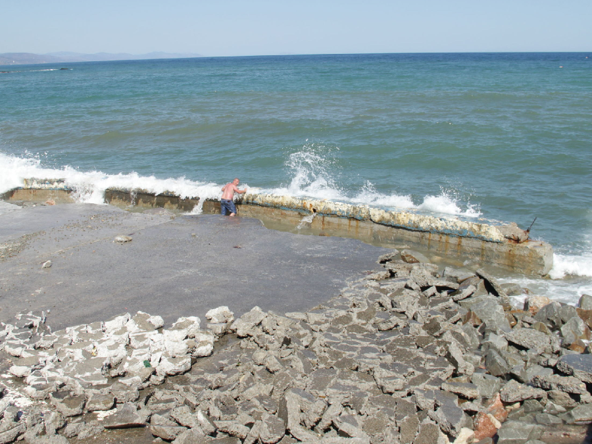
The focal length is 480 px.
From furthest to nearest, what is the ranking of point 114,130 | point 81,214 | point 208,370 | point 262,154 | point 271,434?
point 114,130, point 262,154, point 81,214, point 208,370, point 271,434

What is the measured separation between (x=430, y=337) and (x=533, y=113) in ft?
65.0

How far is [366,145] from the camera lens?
58.2 ft

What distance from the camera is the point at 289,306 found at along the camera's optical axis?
22.6 ft

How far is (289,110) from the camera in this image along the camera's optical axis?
994 inches

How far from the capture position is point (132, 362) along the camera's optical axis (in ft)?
17.9

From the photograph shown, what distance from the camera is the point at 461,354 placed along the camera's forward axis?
5361 millimetres

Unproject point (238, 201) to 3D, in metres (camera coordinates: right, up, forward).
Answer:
(-1.40, 0.50, 11.82)

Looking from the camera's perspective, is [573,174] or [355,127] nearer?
[573,174]

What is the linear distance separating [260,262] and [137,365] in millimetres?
3510

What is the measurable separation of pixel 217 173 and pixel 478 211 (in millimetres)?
8237

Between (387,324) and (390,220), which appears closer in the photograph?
(387,324)

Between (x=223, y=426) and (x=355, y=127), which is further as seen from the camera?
(x=355, y=127)

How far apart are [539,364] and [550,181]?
959 cm

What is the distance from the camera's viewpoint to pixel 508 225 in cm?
883

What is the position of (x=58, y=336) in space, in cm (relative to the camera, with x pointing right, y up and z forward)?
(-293, -141, 605)

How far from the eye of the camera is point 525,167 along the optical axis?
14.9 meters

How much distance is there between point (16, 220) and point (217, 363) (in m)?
8.35

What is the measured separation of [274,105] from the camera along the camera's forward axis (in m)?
27.2

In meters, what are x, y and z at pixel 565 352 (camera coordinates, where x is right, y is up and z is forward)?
(3.20, -1.55, 5.61)

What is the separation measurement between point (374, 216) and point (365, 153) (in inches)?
294

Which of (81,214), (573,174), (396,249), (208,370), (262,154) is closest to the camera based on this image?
(208,370)

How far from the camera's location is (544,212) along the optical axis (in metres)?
11.5
